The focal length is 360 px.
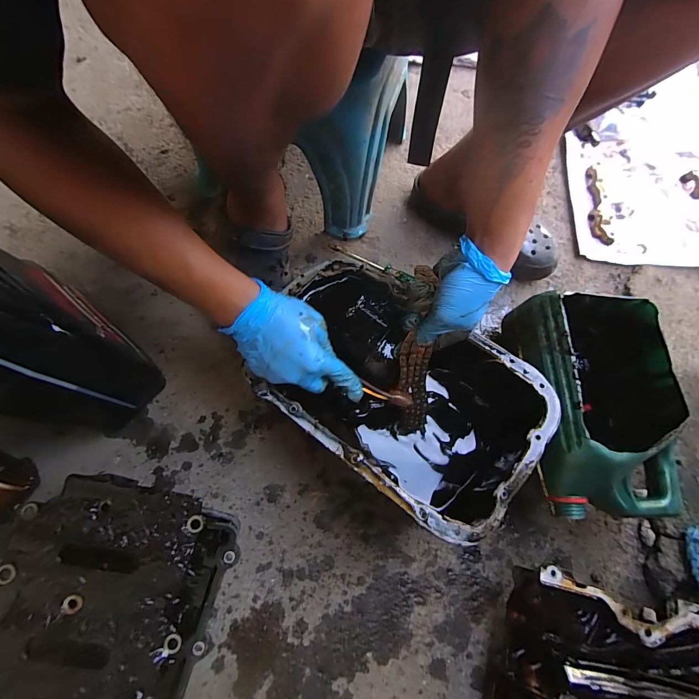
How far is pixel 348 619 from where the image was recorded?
42.6 centimetres

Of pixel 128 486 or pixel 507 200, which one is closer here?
pixel 507 200

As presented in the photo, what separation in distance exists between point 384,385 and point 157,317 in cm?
33.8

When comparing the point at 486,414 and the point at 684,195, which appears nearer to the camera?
the point at 486,414

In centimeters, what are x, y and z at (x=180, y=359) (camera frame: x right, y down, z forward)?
(-23.6, 1.4, 50.2)

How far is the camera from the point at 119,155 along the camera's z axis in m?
0.294

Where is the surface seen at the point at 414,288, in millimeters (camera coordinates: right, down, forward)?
(72, -68, 400)

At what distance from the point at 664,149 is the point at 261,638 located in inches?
42.17

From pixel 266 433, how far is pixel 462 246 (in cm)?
33.0

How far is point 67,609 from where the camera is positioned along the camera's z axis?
0.326 meters

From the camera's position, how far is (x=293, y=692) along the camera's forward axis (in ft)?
1.315

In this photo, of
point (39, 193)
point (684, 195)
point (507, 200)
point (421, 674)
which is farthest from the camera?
point (684, 195)

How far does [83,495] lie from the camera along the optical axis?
1.164 feet

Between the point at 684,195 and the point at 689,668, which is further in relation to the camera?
the point at 684,195

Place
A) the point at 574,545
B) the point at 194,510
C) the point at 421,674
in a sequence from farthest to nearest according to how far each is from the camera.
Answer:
the point at 574,545, the point at 421,674, the point at 194,510

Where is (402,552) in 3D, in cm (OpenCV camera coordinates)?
(6.8, 25.7, 45.5)

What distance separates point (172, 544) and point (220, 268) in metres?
0.268

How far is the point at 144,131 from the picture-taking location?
61.6 centimetres

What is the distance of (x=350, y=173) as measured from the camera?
1.580 feet

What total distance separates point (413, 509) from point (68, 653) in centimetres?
33.9

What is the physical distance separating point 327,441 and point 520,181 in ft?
0.978

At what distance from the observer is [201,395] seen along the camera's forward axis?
485mm

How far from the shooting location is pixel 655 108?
749mm
